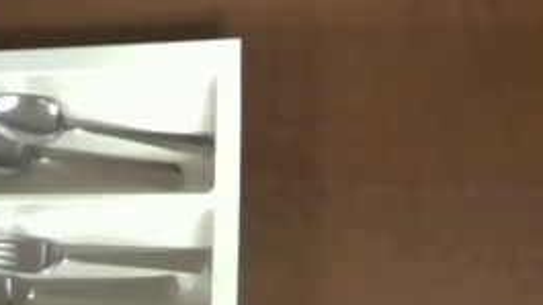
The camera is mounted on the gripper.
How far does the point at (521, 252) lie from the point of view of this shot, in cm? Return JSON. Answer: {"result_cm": 48.3}
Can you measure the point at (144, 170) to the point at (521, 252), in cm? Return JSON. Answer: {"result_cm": 28.7}
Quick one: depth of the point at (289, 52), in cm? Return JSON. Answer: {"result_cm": 53.9}
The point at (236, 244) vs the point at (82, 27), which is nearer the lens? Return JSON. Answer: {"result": "point at (236, 244)"}
